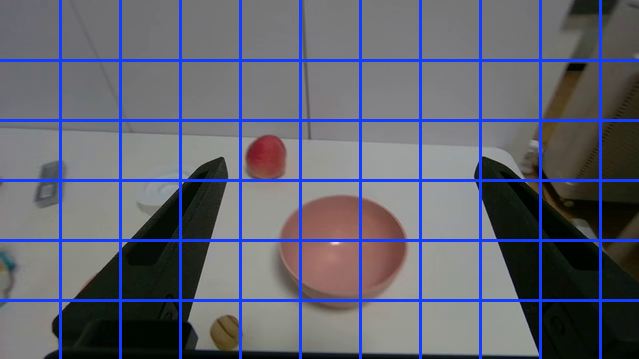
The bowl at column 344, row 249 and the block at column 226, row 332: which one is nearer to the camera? block
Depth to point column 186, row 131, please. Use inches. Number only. 27.7
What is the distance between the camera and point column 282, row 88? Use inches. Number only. 24.3
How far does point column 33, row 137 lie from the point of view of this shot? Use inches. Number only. 28.1
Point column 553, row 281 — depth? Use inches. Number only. 2.9
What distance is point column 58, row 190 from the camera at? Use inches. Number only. 21.7
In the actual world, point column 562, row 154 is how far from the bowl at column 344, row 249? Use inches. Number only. 62.3
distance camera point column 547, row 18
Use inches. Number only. 19.4
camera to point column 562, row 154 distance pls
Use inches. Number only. 60.5
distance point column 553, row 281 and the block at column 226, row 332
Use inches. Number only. 13.7
